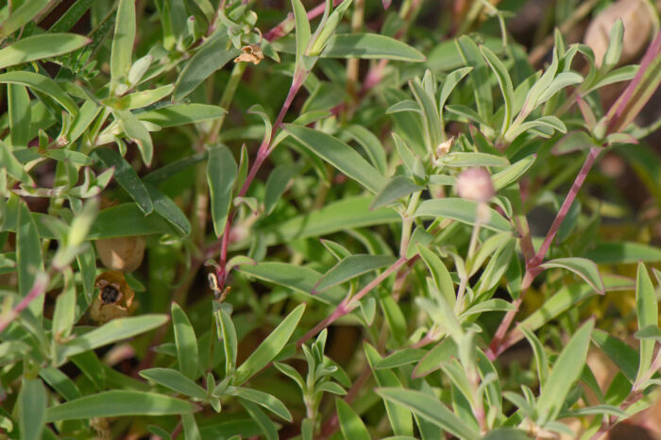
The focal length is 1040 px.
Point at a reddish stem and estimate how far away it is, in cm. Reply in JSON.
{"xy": [538, 258], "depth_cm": 18.8}
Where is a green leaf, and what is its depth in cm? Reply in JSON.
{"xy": [118, 405], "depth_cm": 16.5}
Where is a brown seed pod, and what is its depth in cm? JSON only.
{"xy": [112, 297], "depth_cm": 19.7}
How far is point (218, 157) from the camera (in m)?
0.196
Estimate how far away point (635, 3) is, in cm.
23.0
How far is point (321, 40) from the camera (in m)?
0.180
